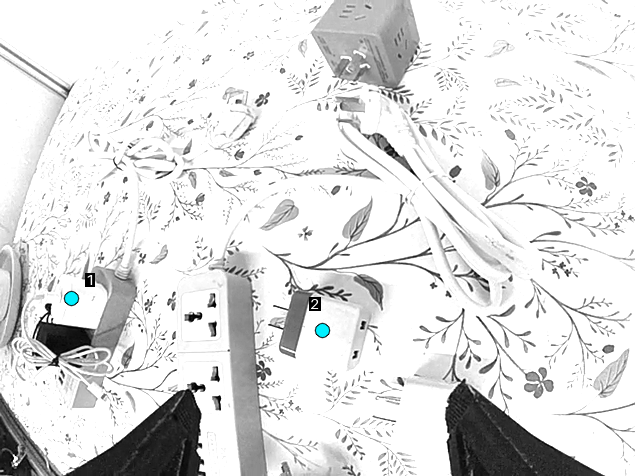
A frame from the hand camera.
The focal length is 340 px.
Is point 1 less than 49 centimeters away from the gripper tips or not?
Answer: yes
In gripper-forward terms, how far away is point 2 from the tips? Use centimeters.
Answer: 8 centimeters
